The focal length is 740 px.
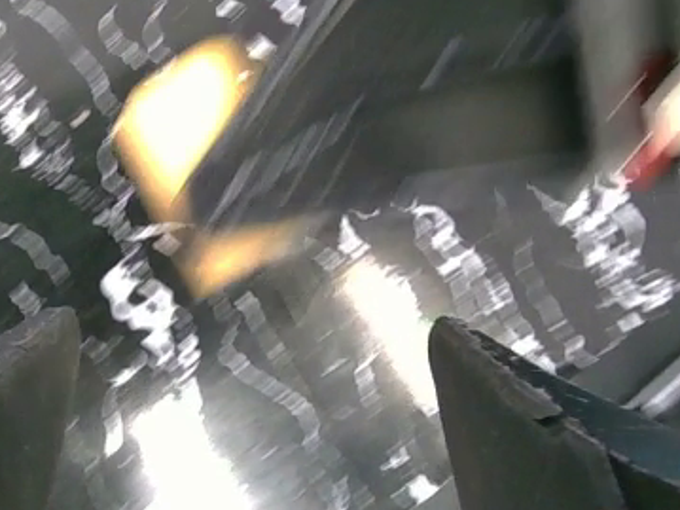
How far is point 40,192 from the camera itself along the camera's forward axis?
39.5 centimetres

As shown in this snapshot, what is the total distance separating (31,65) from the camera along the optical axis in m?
0.412

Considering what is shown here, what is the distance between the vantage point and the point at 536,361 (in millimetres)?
481

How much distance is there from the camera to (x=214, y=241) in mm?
146

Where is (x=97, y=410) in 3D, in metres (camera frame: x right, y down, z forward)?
(-0.127, 0.081, 0.376)

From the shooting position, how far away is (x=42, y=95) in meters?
0.410

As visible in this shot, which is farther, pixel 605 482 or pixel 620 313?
pixel 620 313

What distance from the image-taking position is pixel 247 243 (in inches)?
5.84

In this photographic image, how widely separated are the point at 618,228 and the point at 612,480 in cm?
48.4

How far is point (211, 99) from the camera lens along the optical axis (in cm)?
15.7

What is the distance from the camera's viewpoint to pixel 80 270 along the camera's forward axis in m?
0.392

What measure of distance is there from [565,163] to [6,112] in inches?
14.11

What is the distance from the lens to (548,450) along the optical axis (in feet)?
0.315

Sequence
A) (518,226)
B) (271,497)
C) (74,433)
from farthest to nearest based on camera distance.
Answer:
(518,226), (271,497), (74,433)

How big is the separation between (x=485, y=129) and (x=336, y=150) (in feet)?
0.089

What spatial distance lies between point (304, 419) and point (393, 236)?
128 millimetres

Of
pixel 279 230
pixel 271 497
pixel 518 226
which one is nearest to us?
pixel 279 230

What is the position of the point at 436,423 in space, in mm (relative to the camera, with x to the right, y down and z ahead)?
(56, 99, 444)

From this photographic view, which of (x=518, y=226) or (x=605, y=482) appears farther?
(x=518, y=226)

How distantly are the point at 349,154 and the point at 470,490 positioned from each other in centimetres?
6.3

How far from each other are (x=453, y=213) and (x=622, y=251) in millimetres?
129

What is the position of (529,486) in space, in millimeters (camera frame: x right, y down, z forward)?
(25, 31, 102)

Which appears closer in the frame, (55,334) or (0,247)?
(55,334)
